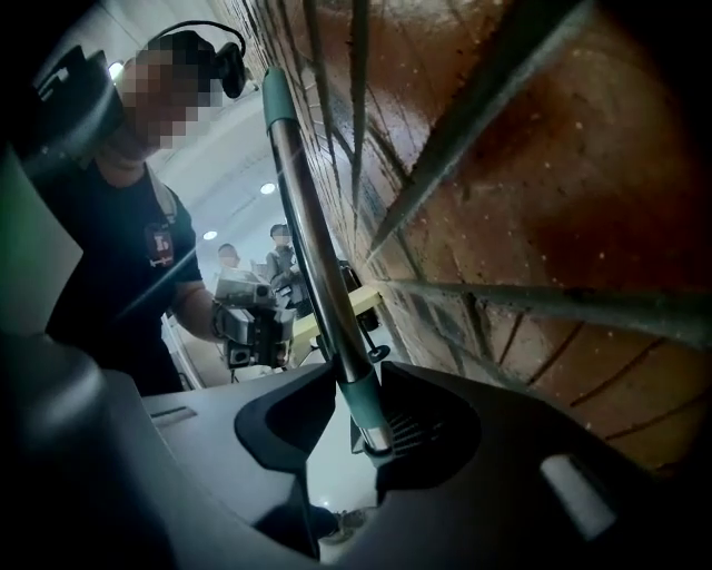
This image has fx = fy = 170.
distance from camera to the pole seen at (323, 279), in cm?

9.6 centimeters

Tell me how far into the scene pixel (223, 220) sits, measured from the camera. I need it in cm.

404.3 centimeters

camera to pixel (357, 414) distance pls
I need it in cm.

9.6 centimeters

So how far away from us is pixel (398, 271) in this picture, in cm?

19.2 centimeters

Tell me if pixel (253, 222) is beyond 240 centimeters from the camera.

Yes

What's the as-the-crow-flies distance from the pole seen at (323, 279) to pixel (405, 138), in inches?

3.3 inches

